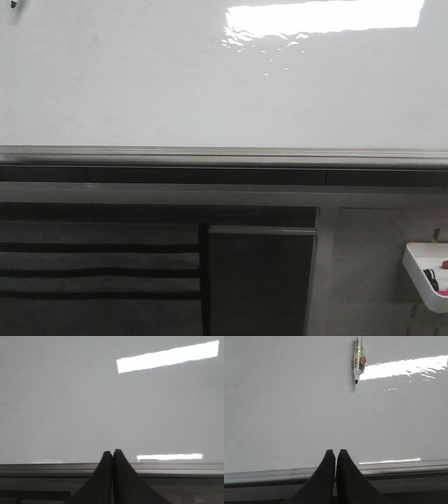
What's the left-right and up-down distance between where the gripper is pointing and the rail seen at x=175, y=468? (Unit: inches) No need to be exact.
4 inches right / 4 inches down

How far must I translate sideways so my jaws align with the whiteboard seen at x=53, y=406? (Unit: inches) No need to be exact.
5 inches left

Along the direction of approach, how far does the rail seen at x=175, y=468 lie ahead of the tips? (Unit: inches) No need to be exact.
around 5 inches

